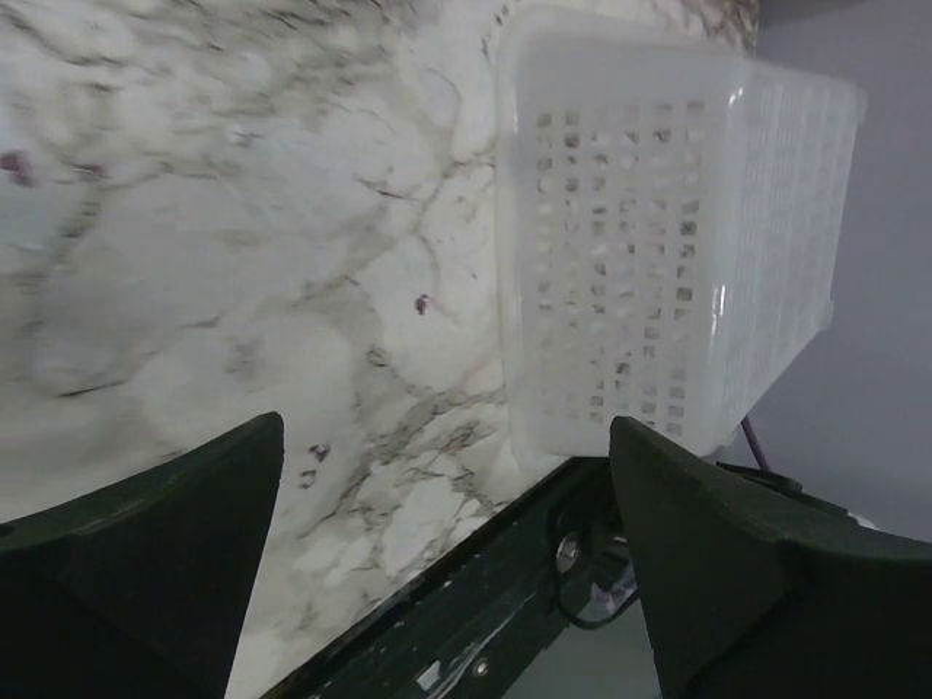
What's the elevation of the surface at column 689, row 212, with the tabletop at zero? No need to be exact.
9 centimetres
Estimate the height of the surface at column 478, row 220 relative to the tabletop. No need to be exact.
0 centimetres
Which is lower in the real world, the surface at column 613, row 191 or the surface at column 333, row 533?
the surface at column 333, row 533
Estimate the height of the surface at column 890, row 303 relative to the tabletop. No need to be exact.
13 centimetres
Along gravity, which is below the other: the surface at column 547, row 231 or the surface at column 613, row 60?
the surface at column 547, row 231
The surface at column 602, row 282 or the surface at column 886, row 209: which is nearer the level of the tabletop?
the surface at column 602, row 282
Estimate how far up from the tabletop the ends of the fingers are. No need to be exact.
9 centimetres
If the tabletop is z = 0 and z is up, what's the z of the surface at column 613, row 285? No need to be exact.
5 centimetres
